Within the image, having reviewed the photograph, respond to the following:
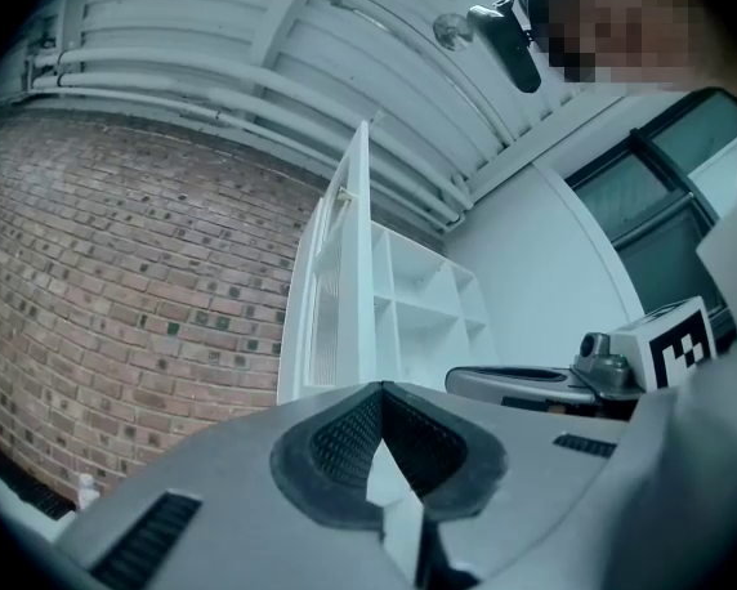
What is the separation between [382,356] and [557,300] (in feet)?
3.909

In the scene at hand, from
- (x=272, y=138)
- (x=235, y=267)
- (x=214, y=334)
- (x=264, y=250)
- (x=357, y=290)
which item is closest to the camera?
(x=357, y=290)

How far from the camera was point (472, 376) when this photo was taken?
113mm

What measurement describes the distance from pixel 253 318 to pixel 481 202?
1926 mm

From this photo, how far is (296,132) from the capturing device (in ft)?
2.824

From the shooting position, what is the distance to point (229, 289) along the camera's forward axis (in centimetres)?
62.5

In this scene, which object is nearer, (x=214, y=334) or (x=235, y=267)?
(x=214, y=334)

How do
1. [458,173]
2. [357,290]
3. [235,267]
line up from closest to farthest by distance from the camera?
1. [357,290]
2. [235,267]
3. [458,173]

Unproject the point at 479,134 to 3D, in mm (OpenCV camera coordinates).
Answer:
(891, -1297, 1150)

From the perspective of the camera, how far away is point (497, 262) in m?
1.314

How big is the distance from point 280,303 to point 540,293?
149.5 centimetres

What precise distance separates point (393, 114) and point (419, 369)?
165.7 cm

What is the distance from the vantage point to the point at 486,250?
55.77 inches

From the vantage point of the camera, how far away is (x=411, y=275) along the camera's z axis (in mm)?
1057

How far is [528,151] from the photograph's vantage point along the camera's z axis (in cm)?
104.3

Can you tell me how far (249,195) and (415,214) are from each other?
126.0cm

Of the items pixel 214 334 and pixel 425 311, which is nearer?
pixel 214 334

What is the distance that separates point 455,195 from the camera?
1.252m

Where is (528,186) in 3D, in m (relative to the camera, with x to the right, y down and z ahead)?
(1.277, -0.868, 1.145)

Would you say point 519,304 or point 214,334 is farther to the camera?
point 519,304

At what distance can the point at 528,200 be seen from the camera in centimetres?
114.3

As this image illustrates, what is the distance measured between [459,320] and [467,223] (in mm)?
1219

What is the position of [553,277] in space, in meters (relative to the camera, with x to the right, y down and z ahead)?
(1.193, -0.105, 0.960)
